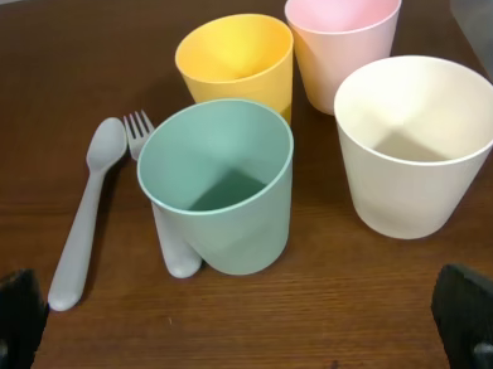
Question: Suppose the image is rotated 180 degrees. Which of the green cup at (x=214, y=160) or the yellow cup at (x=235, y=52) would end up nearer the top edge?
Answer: the green cup

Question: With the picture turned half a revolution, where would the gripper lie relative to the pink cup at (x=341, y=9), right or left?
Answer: right

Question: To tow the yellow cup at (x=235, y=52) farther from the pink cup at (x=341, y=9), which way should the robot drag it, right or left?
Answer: left

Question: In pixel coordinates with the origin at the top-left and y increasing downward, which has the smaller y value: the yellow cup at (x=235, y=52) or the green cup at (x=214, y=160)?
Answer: the yellow cup

